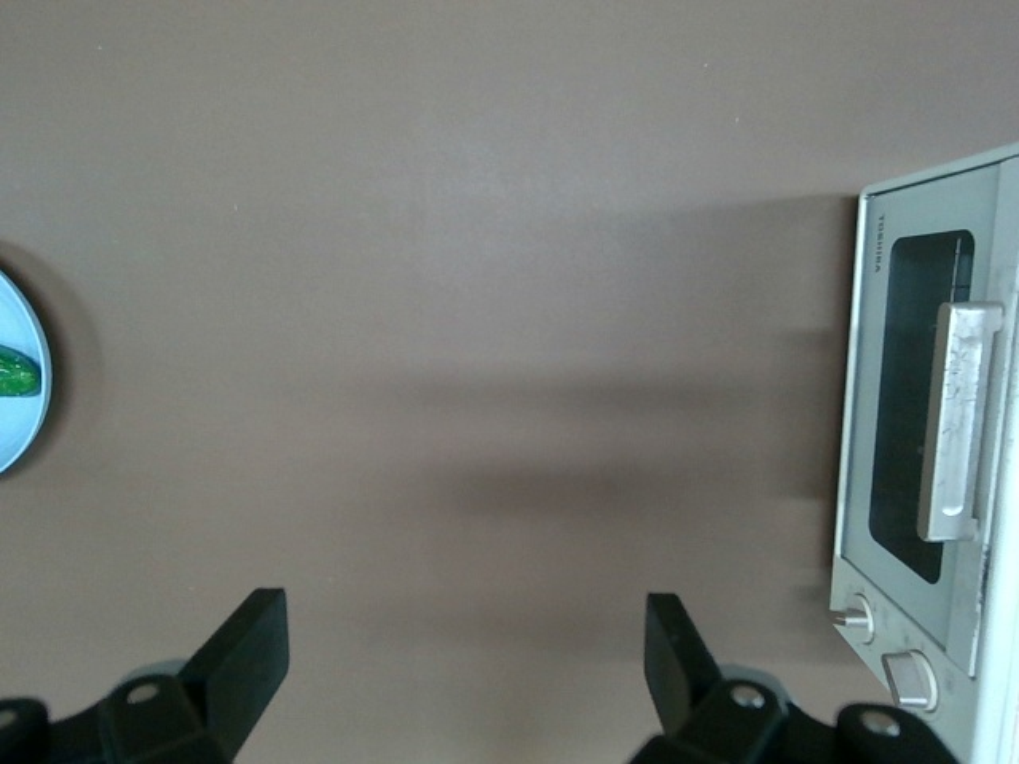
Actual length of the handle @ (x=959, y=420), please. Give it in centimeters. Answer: 13.6 centimeters
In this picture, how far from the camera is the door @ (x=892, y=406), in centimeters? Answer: 43.6 centimeters
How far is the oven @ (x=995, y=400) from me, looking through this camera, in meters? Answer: 0.322 meters
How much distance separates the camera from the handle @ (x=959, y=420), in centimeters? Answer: 33.0 centimeters
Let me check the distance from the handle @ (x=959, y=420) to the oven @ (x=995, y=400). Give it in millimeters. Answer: 20 millimeters
